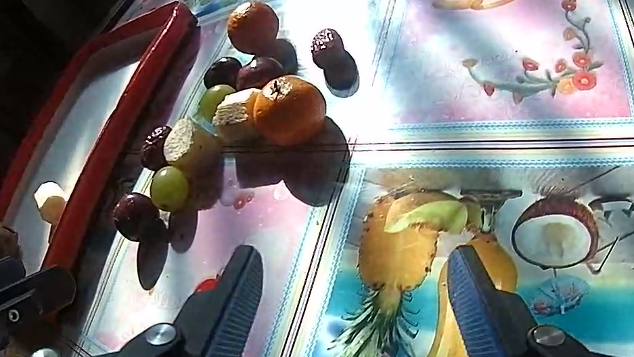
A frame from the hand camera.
Q1. Range to the small orange @ (291, 110)? Measure in inches. A rough figure will do. Use a full sentence.
A1. The small orange @ (291, 110) appears at a camera distance of 8 in.

Q2. Could you tell me whether the small orange @ (291, 110) would fit into a gap 0.9 in wide?
A2. Nope.

